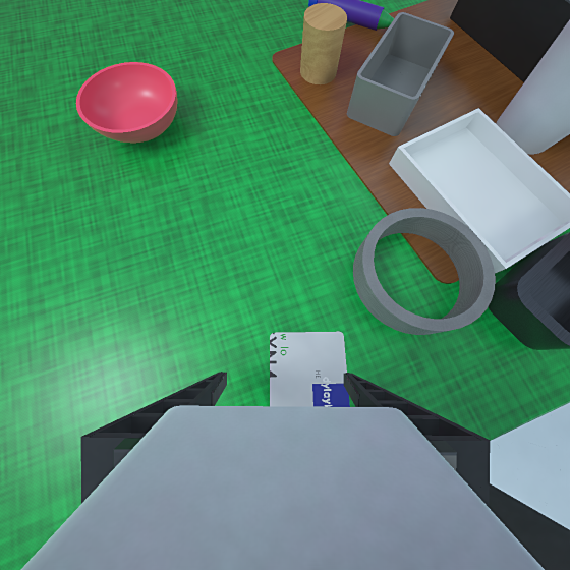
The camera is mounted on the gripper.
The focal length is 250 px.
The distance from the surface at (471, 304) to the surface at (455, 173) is 13cm.
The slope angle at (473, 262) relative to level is 90°.
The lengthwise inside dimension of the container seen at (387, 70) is 10cm.
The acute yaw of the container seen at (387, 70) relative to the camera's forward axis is 26°.
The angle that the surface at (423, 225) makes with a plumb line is 0°.
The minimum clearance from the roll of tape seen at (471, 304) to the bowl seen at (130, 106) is 19cm.
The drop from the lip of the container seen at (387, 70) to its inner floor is 3cm.
